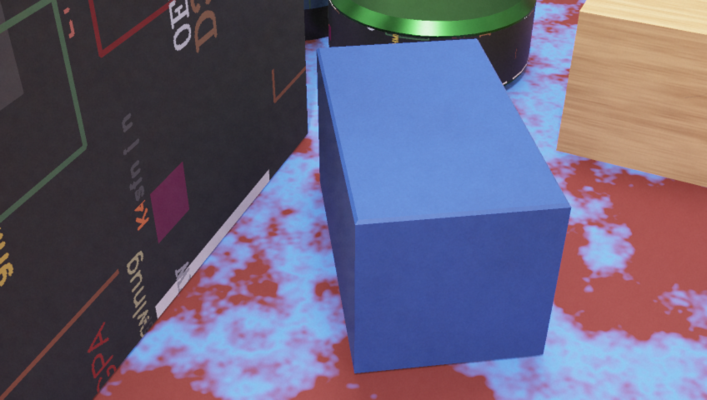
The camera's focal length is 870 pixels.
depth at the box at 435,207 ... 20 centimetres.
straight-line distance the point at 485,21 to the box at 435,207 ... 14 centimetres.
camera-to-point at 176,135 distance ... 23 centimetres.
